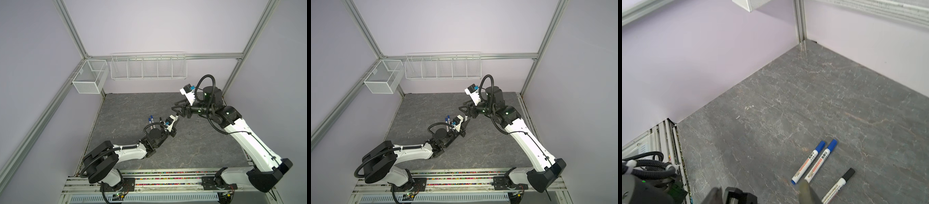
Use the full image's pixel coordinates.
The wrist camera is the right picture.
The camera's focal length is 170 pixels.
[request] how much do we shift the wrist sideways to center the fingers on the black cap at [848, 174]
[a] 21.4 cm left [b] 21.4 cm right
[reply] [b]
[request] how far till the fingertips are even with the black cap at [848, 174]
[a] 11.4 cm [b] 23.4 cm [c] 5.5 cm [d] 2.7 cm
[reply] [b]
